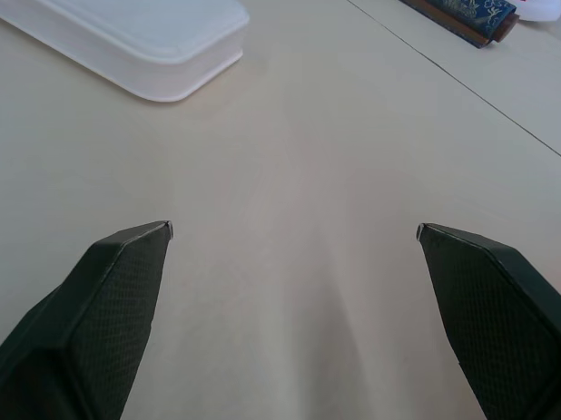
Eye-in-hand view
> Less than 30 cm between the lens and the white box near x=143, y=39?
yes
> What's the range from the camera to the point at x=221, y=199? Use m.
Depth: 0.150 m.
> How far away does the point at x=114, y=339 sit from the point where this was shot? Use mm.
That's 64 mm.
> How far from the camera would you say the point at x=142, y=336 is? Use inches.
I'd say 3.0 in.
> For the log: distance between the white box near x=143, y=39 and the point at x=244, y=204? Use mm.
I get 82 mm.
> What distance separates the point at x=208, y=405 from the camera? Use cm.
Roughly 10.1 cm from the viewpoint.
